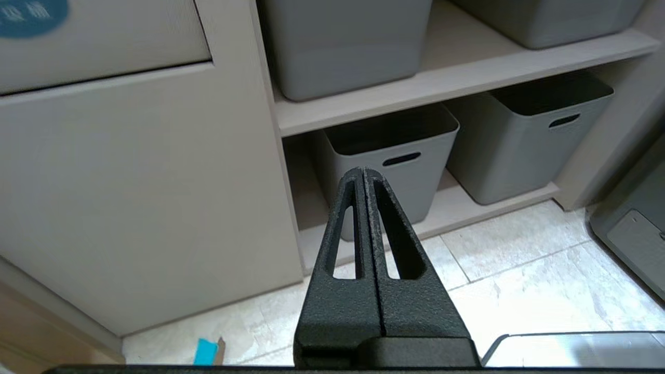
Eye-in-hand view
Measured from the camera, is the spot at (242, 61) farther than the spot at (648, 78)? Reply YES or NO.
NO
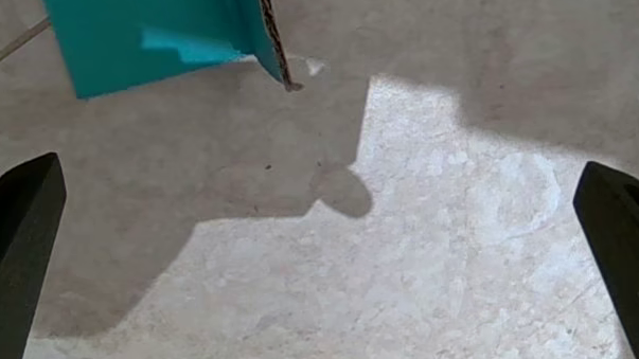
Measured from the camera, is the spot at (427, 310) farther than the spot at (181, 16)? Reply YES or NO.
YES
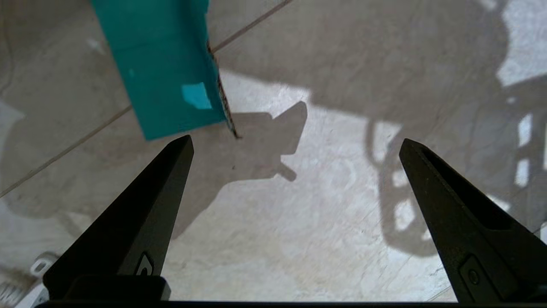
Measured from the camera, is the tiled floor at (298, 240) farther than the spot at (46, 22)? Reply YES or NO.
YES
